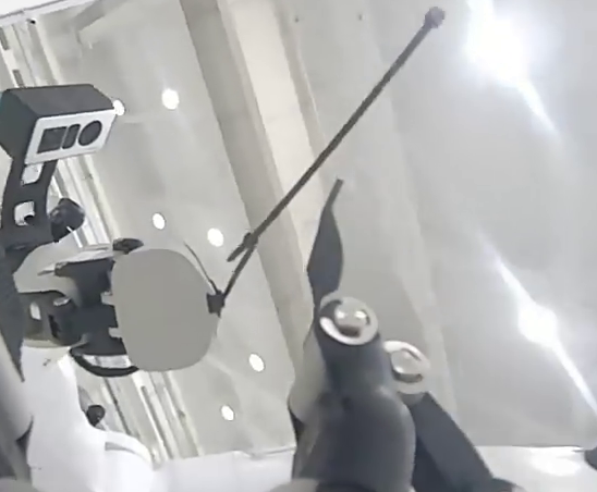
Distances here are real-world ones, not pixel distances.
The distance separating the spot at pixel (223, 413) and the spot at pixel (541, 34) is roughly 5.721 meters.
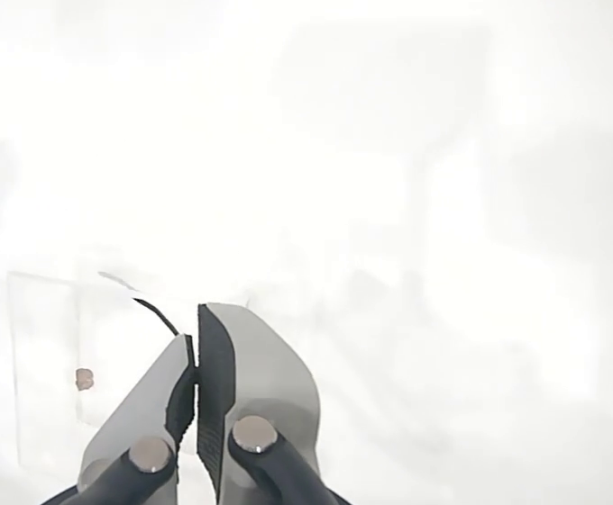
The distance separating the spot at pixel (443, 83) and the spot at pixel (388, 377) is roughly 0.112 meters.
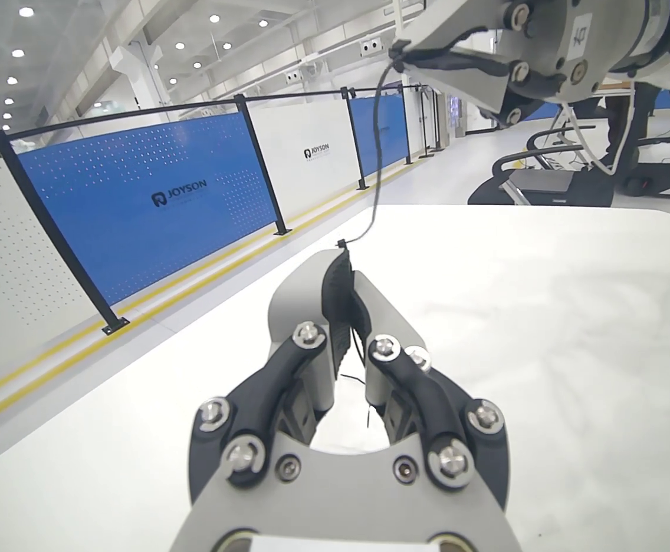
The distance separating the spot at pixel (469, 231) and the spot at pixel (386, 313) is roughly 0.459 meters.
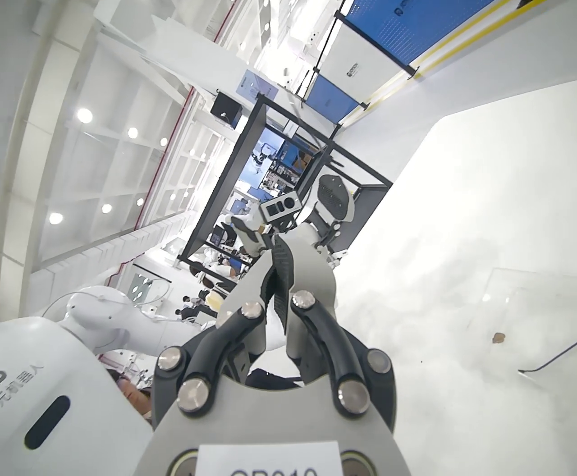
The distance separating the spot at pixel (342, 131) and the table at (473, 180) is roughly 4.316 meters.
